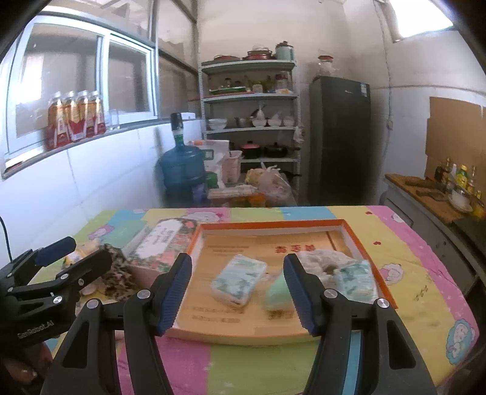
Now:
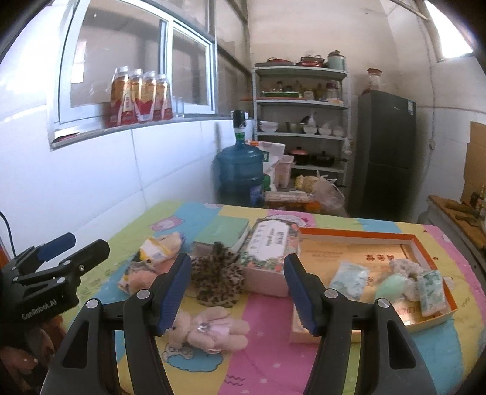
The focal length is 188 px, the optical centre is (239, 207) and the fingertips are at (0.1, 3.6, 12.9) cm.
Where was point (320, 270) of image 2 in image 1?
[216, 266]
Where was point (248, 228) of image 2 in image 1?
[146, 229]
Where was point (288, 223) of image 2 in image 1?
[183, 221]
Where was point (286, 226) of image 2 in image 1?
[180, 225]
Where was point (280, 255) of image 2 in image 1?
[160, 252]
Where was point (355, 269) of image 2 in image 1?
[246, 264]
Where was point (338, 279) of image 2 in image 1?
[222, 276]
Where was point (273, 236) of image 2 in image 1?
[162, 235]
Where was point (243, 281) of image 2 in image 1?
[130, 278]
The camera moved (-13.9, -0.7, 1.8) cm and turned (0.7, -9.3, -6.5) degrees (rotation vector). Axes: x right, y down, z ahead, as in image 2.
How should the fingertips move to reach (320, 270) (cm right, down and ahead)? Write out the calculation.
Same point in image 1: (216, 266)
Lens distortion: too large to triangulate
Depth ≈ 28.7 cm
Right of the camera ≈ 13.9 cm
Down from the camera ≈ 10.7 cm
Offset = (right, down, depth) - fingertips = (13.9, 10.7, 28.7) - (0.1, 3.6, 12.9) = (13.8, 7.1, 15.8) cm
If I closed now, would that point be between the fingertips? no
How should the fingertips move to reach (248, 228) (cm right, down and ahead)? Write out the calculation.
Same point in image 1: (146, 229)
Lens distortion: too large to triangulate
Depth ≈ 32.1 cm
Right of the camera ≈ 1.6 cm
Down from the camera ≈ 3.4 cm
Offset = (right, down, depth) - fingertips = (1.6, 3.4, 32.1) - (0.1, 3.6, 12.9) = (1.5, -0.2, 19.2) cm
If I closed now, would that point be between the fingertips? no
